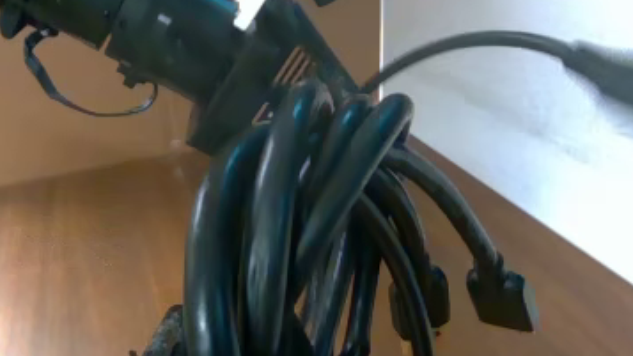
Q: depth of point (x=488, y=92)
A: 884 mm
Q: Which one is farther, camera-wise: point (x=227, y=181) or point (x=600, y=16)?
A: point (x=600, y=16)
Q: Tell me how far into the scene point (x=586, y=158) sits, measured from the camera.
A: 752 mm
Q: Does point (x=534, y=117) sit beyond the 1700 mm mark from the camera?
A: no
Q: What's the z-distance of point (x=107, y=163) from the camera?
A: 976 mm
